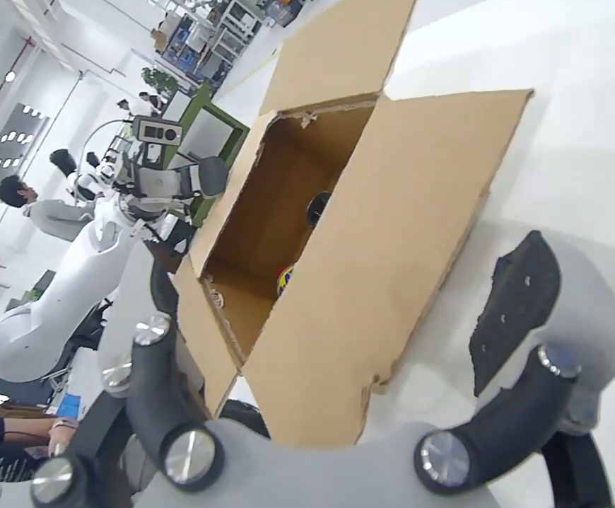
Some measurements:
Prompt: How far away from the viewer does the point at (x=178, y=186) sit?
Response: 48.0 cm

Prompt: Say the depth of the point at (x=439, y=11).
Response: 164.7 cm

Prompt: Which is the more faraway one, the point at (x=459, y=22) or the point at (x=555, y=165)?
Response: the point at (x=459, y=22)

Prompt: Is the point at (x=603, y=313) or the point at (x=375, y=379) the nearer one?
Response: the point at (x=603, y=313)

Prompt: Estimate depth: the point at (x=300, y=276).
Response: 24.8 cm

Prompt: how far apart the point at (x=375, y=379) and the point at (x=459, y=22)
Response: 51.2 cm

